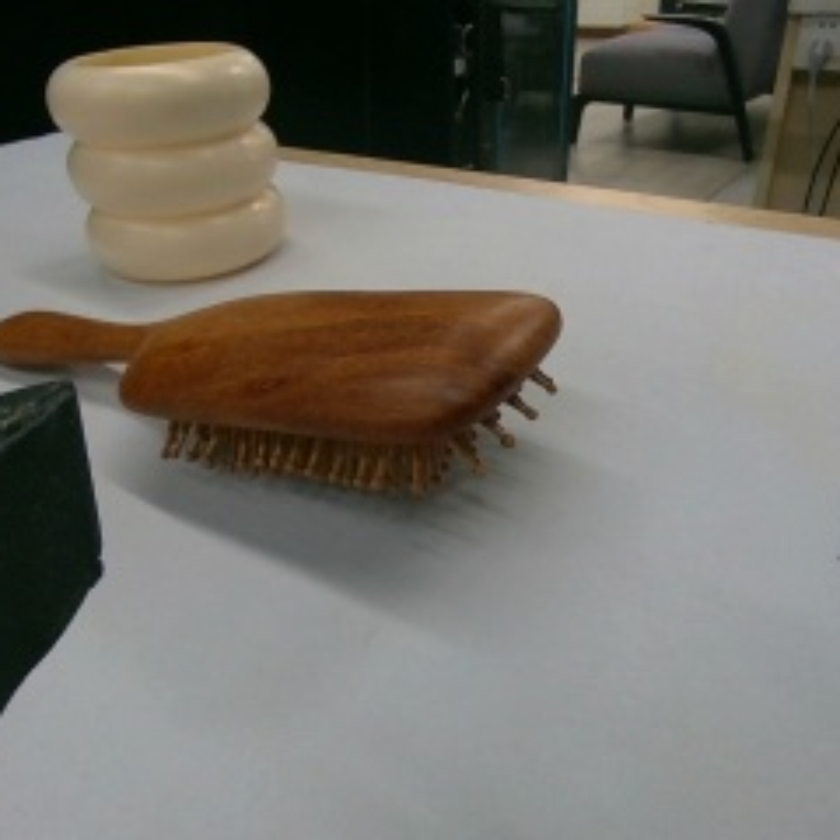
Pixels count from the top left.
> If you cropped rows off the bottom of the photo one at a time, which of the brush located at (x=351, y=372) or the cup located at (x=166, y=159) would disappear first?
The brush
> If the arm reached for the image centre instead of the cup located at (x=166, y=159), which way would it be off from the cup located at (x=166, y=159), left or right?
Right
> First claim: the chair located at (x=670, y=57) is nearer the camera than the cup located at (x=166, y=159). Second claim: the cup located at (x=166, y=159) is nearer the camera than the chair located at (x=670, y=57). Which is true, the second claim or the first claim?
The second claim
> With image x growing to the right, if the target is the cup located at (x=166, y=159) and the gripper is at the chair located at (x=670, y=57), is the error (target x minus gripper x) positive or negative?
Negative
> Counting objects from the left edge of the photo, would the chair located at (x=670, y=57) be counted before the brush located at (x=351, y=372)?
No
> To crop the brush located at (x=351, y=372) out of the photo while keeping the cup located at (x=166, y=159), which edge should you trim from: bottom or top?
Bottom
